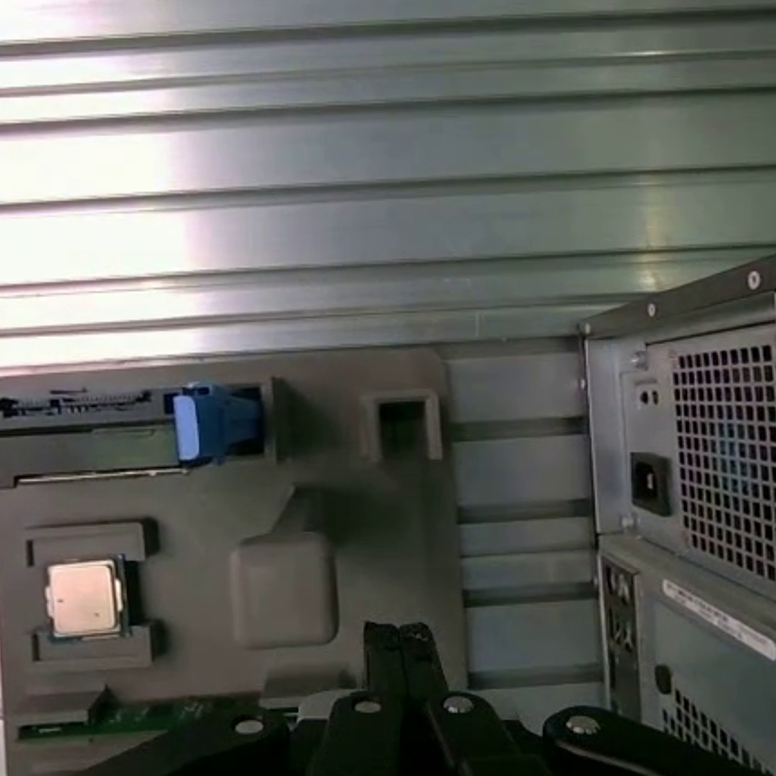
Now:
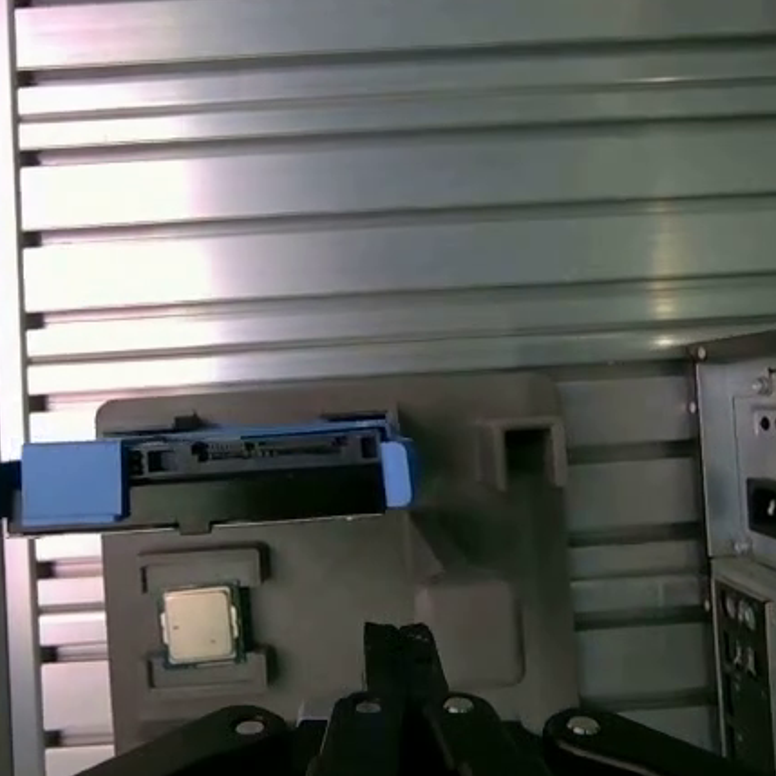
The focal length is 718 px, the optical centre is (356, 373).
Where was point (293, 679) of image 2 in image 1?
[182, 654]
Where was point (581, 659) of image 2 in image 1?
[471, 636]
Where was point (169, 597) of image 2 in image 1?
[54, 571]
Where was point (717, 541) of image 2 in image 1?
[605, 517]
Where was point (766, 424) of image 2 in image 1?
[645, 398]
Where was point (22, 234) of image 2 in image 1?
out of view
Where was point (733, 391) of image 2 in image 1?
[619, 367]
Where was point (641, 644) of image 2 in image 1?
[531, 621]
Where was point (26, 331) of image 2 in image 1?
out of view
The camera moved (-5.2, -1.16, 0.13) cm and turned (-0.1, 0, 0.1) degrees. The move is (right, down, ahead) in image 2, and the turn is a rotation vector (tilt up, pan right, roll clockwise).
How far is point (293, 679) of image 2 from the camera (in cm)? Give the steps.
Same point in image 1: (182, 654)
Lens distortion: small
Corrected for the turn = (182, 654) rotated by (0.1, 0, -0.1) degrees = (183, 653)
Shift in x = 183 - 293 = -110 px
Pixels from centre = 183 - 356 = -173 px
Depth = (focal length * move right - pixels from centre * move ahead) / shift = (718 * (-5.2) - (-173) * 0.13) / (-110) = (-3733.6 - (-22.49)) / (-110) = -3711.11 / (-110) = 33.7 cm
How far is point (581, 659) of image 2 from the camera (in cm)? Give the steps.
Same point in image 1: (471, 636)
Lens distortion: small
Corrected for the turn = (471, 636) rotated by (0.1, 0, -0.1) degrees = (471, 634)
Shift in x = 471 - 581 = -110 px
Pixels from centre = 471 - 356 = 115 px
Depth = (focal length * move right - pixels from centre * move ahead) / shift = (718 * (-5.2) - 115 * 0.13) / (-110) = (-3733.6 - 14.95) / (-110) = -3748.55 / (-110) = 34.1 cm
